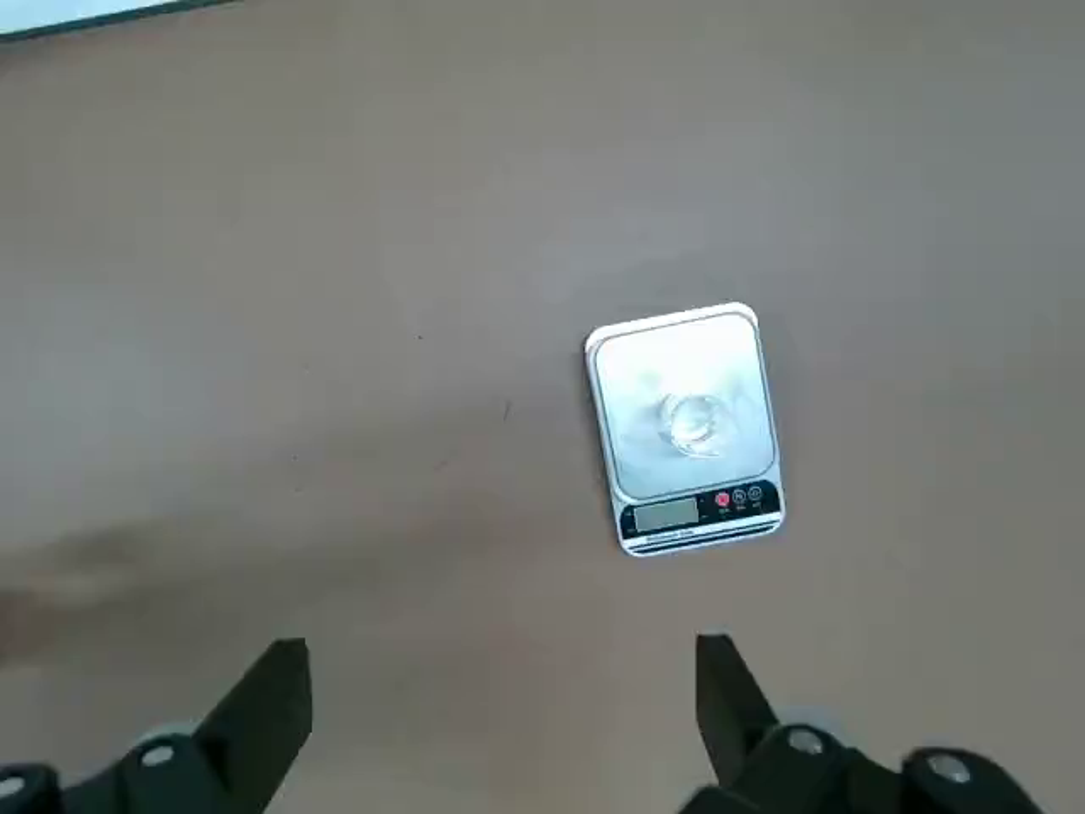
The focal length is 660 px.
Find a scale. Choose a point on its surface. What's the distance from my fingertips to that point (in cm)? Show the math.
Where the fingertips would meet: at (508, 640), depth ≈ 15.6 cm
Scale: at (680, 389), depth ≈ 54.9 cm
Ahead = object depth - fingertip depth = 54.9 - 15.6 = 39.3 cm
Right of the fingertips ≈ 12.2 cm
Down from the fingertips ≈ -7.2 cm
Straight-line distance = √(ahead² + right² + down²) = √(39.3² + 12.2² + (-7.2)²) = 41.8 cm
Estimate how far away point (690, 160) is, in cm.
55.6
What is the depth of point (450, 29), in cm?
54.4
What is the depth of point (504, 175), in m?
0.557
